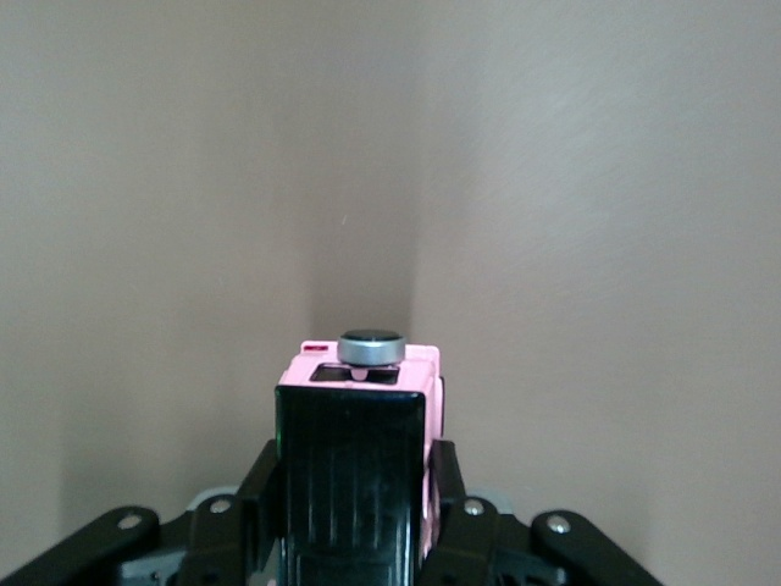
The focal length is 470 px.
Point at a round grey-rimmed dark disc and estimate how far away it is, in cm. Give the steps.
Pixel: (361, 347)
Edge pixels: (337, 347), (404, 347)
Span in pixels = 404 - 337 = 67 px
Actual span ≈ 2.2 cm
Depth = focal length × actual span / span in pixels = 470 × 2.2 / 67 = 15.4 cm
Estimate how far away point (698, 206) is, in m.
0.236
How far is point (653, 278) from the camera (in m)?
0.240
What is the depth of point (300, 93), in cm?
25.4
